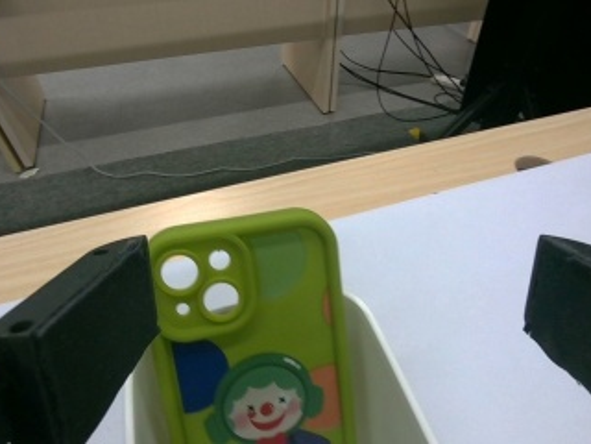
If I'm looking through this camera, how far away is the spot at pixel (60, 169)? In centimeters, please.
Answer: 149.8 cm
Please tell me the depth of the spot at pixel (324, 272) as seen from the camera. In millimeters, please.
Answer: 160 mm
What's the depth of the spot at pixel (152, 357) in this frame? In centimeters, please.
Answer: 15.4 cm
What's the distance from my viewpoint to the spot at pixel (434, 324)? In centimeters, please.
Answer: 26.9 cm
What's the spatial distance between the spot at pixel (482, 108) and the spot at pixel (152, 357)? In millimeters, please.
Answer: 1472 mm
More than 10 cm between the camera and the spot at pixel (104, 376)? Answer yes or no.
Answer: no
